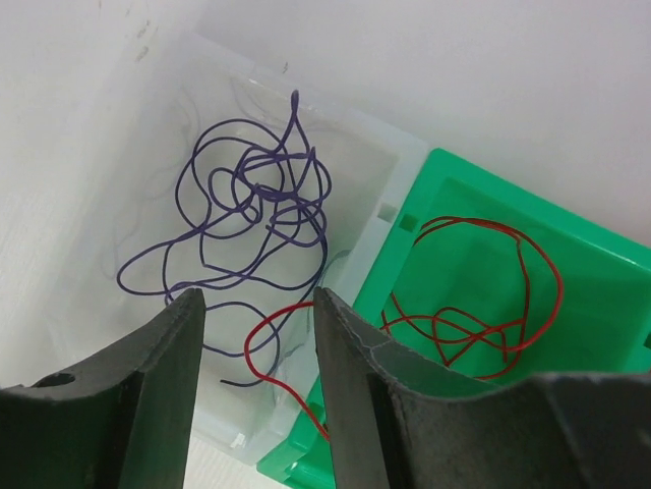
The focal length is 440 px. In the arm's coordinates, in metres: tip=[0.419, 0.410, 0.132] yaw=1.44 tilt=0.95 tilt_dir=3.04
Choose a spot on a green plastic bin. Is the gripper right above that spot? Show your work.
Green plastic bin: pixel (627, 284)
Going straight down, the gripper lands at: (266, 286)
Offset right in the picture ≈ 0.164 m
Offset up in the picture ≈ 0.002 m
Picture right, in the arm's axes = (cos(yaw), sin(yaw)) = (cos(1.44), sin(1.44)) = (0.130, 0.991)
Picture up, in the arm's axes = (-sin(yaw), cos(yaw)) = (-0.991, 0.130)
Move = offset right × picture right + offset up × picture up = 0.164 × (0.130, 0.991) + 0.002 × (-0.991, 0.130) = (0.019, 0.163) m
New position = tip + move = (0.419, 0.410) + (0.019, 0.163) = (0.438, 0.573) m
Length of the move = √(0.019² + 0.163²) = 0.164 m
Lined up (within 0.02 m)? 0.164 ≥ 0.02, so no
